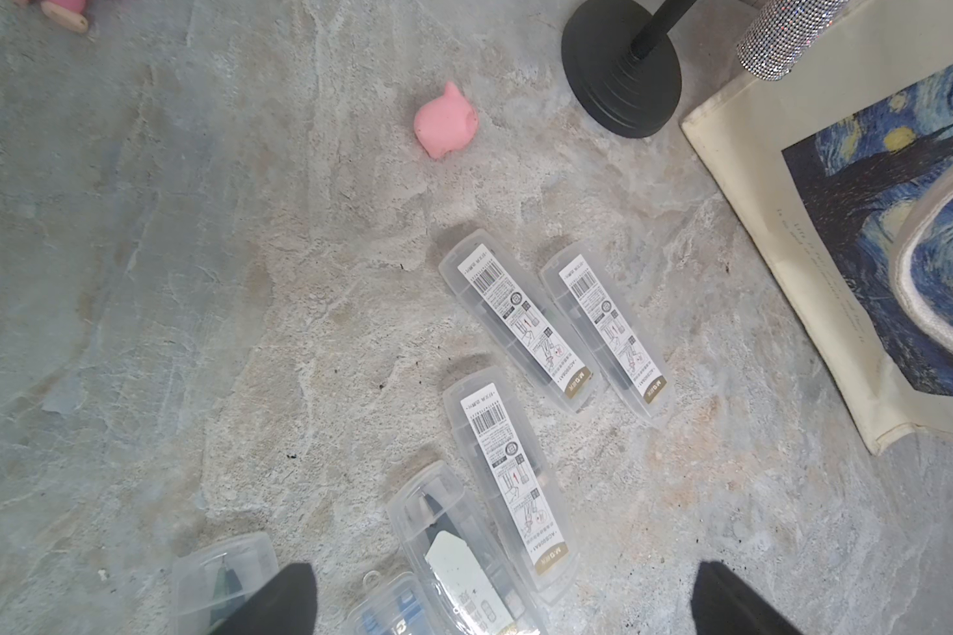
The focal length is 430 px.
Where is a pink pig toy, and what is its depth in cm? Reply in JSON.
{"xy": [446, 121], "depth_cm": 27.6}
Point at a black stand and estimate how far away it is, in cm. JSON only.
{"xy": [619, 58], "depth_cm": 35.1}
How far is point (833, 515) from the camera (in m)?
0.387
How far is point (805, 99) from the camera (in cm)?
30.9
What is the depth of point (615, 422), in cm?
31.6
